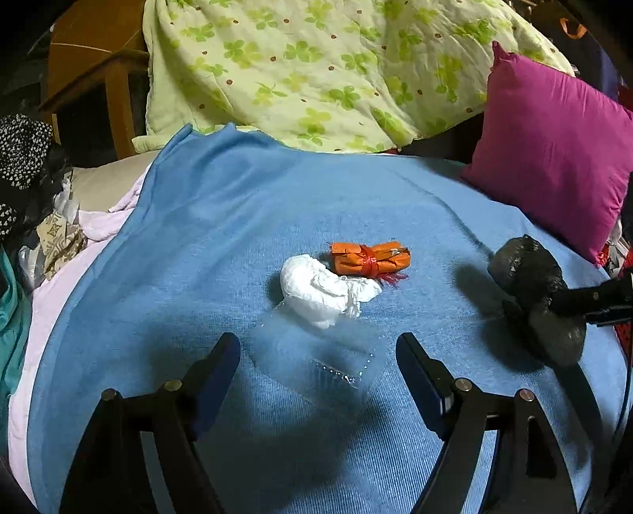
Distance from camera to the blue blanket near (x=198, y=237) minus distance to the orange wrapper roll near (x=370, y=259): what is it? around 5.3 cm
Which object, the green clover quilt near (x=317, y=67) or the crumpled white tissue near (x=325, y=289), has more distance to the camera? the green clover quilt
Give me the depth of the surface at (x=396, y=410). around 13.0 cm
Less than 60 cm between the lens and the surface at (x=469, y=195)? yes
